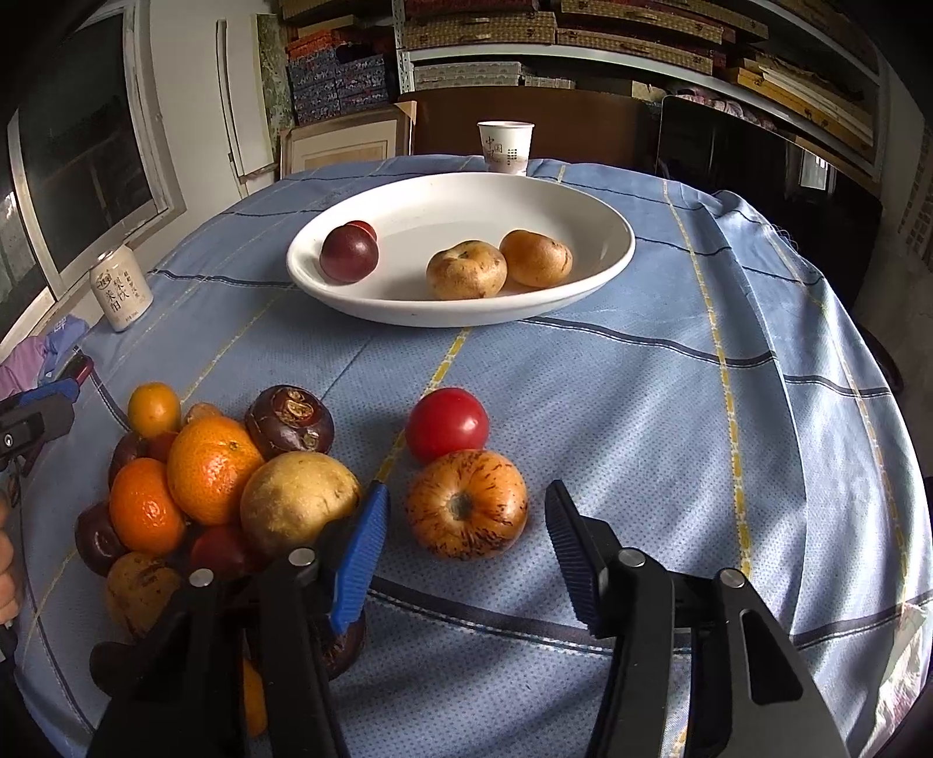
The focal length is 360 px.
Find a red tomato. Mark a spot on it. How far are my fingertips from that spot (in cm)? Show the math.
Where the fingertips would meet: pixel (472, 497), depth ≈ 12.9 cm
Red tomato: pixel (446, 424), depth ≈ 13.3 cm
Forward = object depth − fingertip depth = 13.3 − 12.9 = 0.4 cm
Right of the fingertips ≈ -0.9 cm
Down from the fingertips ≈ -2.7 cm
Total distance = √(forward² + right² + down²) = √(0.4² + (-0.9)² + (-2.7)²) = 2.9 cm
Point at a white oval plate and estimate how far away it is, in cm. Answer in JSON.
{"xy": [444, 216], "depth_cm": 31.0}
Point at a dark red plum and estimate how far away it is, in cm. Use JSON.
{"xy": [349, 254], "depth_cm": 20.9}
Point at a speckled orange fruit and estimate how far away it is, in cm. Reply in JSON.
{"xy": [467, 505], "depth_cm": 10.7}
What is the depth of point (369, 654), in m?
0.10
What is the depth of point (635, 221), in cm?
32.1
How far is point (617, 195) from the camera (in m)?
0.39
